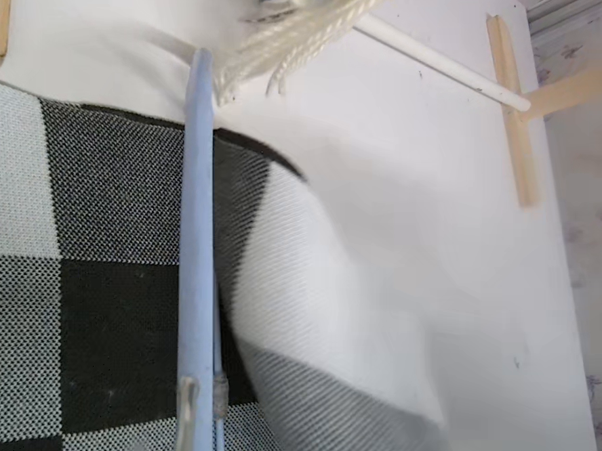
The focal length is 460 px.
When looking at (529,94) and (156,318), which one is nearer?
(156,318)

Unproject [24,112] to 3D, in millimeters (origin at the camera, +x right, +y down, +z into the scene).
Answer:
(-126, -50, 186)

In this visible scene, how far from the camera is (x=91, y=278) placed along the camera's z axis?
0.20 meters

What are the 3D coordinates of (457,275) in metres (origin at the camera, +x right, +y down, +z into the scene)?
(0.133, 0.043, 0.473)

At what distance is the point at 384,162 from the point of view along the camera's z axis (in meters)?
0.42

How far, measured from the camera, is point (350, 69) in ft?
1.35

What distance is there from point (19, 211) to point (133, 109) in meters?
0.09

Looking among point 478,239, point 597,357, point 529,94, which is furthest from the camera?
point 597,357

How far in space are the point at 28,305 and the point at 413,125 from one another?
38.4 cm

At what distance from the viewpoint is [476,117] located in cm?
57.4

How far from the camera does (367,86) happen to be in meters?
0.43

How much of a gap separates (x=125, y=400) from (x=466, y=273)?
367 millimetres

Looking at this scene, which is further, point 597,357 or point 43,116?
point 597,357

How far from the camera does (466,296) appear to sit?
1.571ft

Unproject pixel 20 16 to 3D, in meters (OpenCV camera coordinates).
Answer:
(-0.139, -0.100, 0.203)

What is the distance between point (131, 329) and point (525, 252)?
497 mm

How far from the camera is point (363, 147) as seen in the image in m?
0.40

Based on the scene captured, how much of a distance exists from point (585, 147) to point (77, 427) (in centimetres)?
79.3

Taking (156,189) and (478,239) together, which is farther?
(478,239)

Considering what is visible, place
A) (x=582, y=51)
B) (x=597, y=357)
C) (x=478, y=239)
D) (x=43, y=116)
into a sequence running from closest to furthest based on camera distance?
(x=43, y=116) → (x=478, y=239) → (x=597, y=357) → (x=582, y=51)

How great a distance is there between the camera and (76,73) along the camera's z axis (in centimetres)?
22.1

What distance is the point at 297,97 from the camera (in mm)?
353

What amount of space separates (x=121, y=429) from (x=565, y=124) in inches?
31.12
